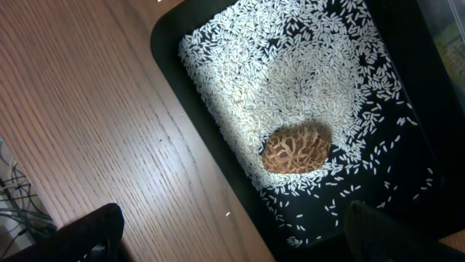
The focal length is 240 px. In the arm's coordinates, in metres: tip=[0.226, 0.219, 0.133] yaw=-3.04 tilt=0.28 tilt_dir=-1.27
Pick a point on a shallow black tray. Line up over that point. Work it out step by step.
Shallow black tray: pixel (433, 215)
Spot straight below the gripper: (241, 140)
Offset right in the picture ≈ 0.184 m
Offset up in the picture ≈ -0.066 m
Picture right, in the arm's axes = (cos(yaw), sin(yaw)) = (cos(-3.04), sin(-3.04)) = (-0.995, -0.101)
Picture up, in the arm's axes = (-sin(yaw), cos(yaw)) = (0.101, -0.995)
Move = offset right × picture right + offset up × picture up = 0.184 × (-0.995, -0.101) + (-0.066) × (0.101, -0.995) = (-0.190, 0.047) m
Goal = tip + move = (0.226, 0.219) + (-0.190, 0.047) = (0.036, 0.266) m
Distance to move = √((-0.190)² + 0.047²) = 0.196 m
Lined up before the move (within 0.02 m)? 0.196 ≥ 0.02, so no
